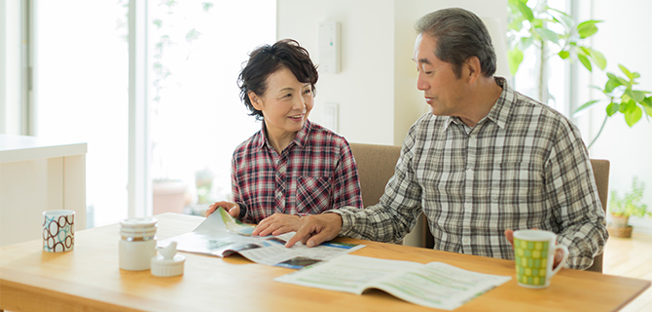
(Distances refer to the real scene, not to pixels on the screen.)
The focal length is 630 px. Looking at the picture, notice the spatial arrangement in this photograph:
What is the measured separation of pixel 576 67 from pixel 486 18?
8.70ft

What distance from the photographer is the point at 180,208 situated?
399 centimetres

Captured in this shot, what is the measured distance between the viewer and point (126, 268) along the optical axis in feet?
4.25

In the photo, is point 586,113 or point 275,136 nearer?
point 275,136

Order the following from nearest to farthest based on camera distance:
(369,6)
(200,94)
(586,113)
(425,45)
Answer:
(425,45)
(369,6)
(200,94)
(586,113)

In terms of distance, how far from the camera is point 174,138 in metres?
3.93

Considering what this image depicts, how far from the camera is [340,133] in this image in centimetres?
281

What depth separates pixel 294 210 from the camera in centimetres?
194

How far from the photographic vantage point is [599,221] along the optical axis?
1513 mm

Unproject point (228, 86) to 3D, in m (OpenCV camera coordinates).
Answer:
(-0.58, -0.41, 3.72)

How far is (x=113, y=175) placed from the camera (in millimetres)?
4148

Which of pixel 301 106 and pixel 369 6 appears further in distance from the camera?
pixel 369 6

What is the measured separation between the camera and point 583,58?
3.74 m

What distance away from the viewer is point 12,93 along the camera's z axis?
4.24 meters

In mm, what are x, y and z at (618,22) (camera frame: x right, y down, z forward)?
(2212, -1005, 4773)

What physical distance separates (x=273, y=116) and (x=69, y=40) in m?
2.91

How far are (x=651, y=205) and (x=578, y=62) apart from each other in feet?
3.98

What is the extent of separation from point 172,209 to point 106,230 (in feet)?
7.68

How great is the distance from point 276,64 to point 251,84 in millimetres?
111

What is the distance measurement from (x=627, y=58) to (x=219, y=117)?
3113mm

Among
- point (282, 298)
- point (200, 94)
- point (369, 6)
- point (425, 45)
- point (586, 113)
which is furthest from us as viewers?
point (586, 113)

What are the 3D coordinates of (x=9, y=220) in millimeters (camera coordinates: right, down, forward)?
(-1246, 255, 2482)

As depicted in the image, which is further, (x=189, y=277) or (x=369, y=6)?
(x=369, y=6)
